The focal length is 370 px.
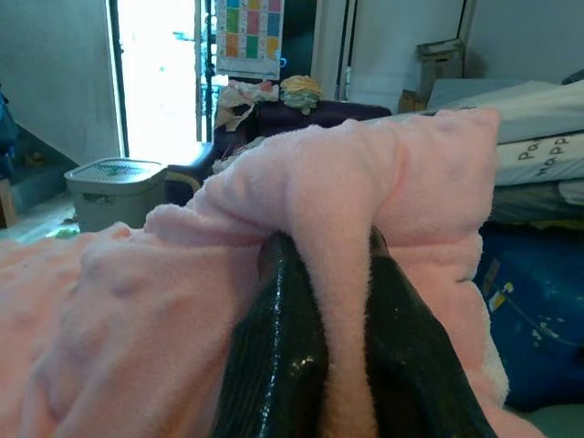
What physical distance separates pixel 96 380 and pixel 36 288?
0.304 feet

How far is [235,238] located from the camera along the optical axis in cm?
10.6

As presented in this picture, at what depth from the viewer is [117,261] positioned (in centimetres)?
11.4

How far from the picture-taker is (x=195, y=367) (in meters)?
0.090

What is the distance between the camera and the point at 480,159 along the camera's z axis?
0.124m

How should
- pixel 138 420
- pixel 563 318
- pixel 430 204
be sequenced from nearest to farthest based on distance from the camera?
pixel 138 420 → pixel 430 204 → pixel 563 318

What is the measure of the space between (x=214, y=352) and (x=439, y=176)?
0.082 metres

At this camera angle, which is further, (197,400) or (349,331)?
(197,400)

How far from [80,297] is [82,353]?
0.066 ft

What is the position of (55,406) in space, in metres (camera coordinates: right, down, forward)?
(-0.063, 0.051, 0.100)

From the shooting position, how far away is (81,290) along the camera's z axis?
0.116 m

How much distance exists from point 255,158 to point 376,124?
0.046m

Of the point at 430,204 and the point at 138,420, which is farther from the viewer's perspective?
the point at 430,204

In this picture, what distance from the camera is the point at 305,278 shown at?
65 mm

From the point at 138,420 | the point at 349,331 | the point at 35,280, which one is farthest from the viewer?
the point at 35,280

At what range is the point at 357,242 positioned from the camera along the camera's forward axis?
6.8 cm

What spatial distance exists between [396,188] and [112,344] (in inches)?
3.46

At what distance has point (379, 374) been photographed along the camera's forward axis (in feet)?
0.187

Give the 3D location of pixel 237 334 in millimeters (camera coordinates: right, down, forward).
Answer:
(-9, 19, 61)

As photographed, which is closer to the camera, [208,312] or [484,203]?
[208,312]

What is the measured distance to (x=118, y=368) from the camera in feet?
0.305

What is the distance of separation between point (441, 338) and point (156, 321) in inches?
2.78

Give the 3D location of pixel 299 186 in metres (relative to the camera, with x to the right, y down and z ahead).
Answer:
(0.002, -0.006, 0.076)
